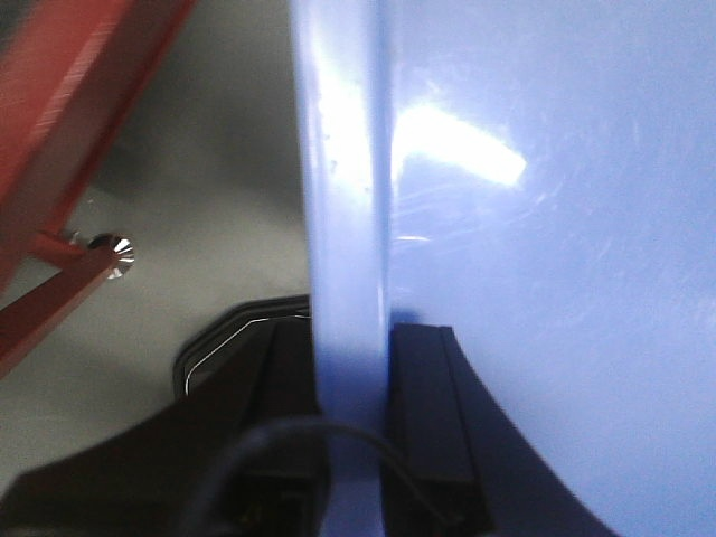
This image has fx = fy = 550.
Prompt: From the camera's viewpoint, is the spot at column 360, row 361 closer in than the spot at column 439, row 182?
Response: yes

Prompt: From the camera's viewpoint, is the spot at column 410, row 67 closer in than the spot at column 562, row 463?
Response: yes

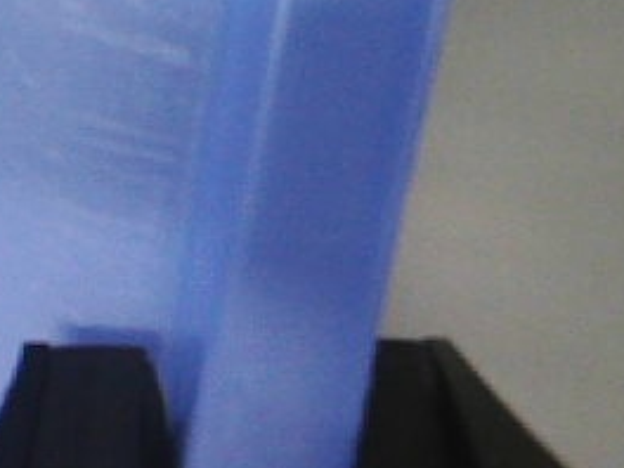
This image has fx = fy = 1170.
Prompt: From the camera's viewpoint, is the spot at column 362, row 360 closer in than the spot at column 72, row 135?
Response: yes

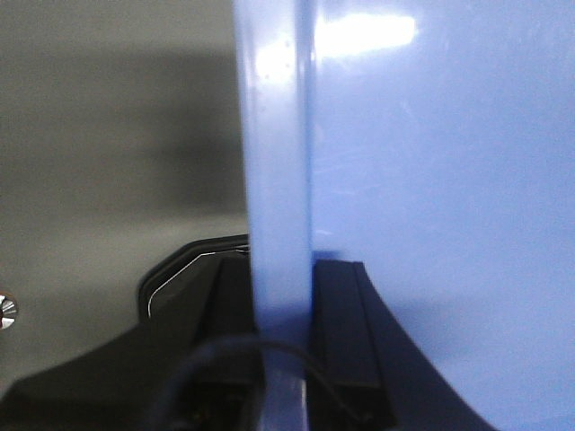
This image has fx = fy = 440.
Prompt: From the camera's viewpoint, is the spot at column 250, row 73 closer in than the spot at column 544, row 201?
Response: yes

